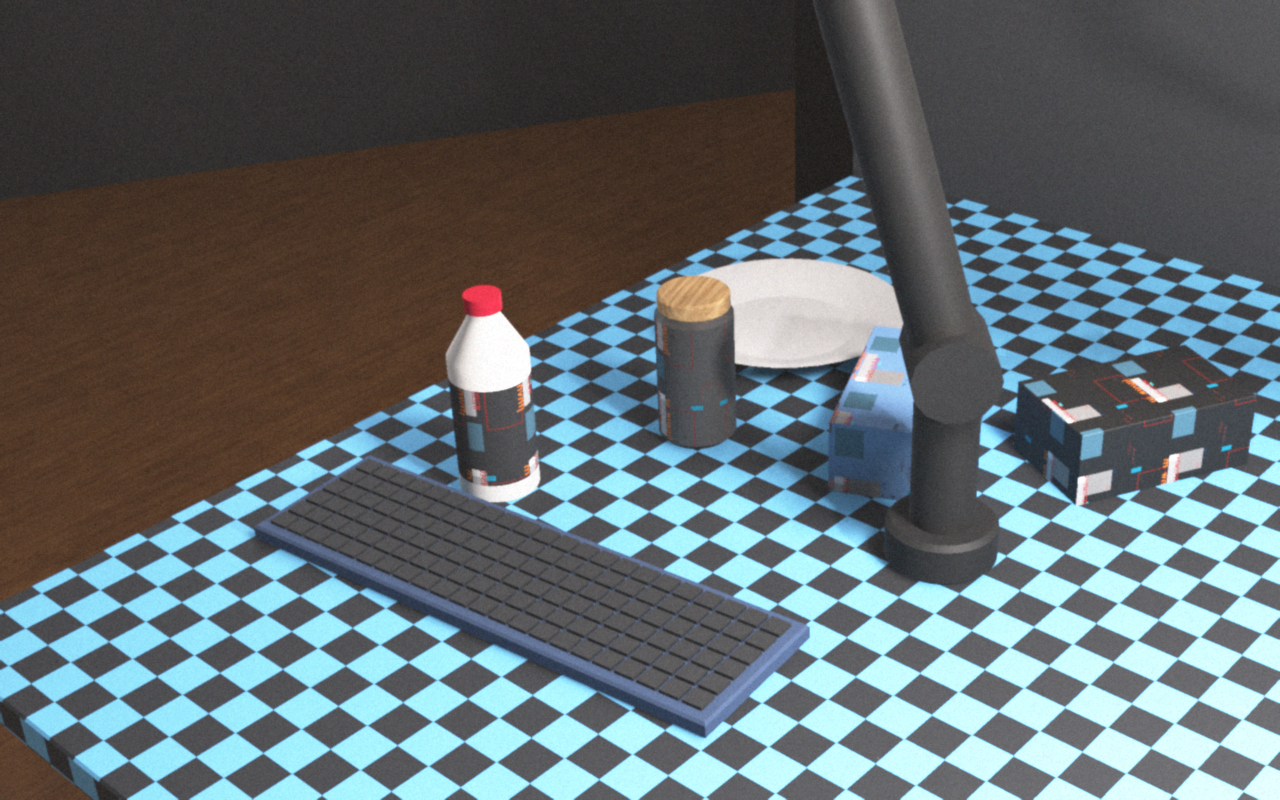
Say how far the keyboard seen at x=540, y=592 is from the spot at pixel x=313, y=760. Close to 0.21 metres.
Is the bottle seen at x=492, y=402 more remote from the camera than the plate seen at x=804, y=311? no
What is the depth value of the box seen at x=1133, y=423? That's 1.35 metres.
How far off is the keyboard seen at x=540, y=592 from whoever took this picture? Roughly 1.27 metres from the viewpoint.
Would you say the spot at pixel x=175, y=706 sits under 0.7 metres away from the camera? no
